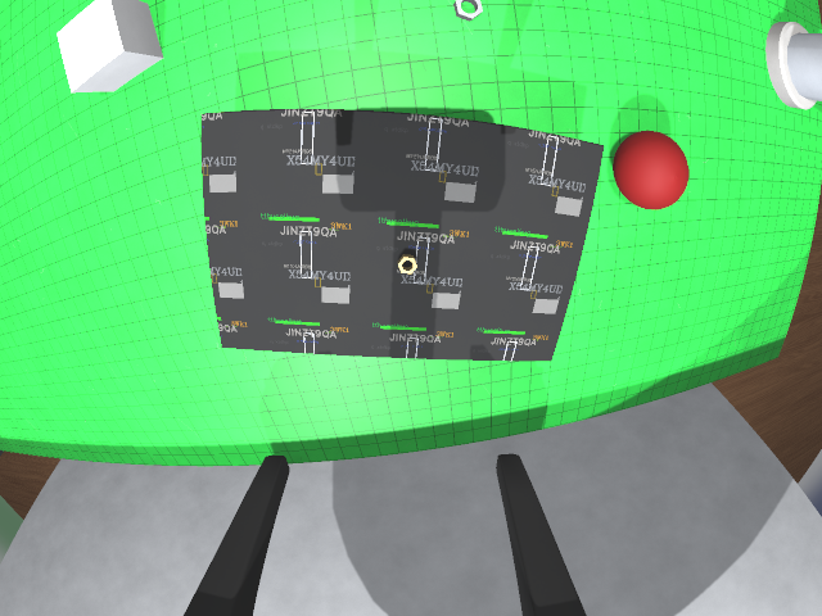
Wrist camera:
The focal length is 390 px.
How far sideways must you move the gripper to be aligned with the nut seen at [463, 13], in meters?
0.04 m to the right.

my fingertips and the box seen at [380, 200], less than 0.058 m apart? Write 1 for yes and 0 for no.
0

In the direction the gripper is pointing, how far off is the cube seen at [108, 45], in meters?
0.11 m.

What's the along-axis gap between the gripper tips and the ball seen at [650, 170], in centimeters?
14 cm.

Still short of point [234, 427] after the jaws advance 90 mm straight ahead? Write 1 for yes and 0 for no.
1

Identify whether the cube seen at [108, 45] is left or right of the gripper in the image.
Left.

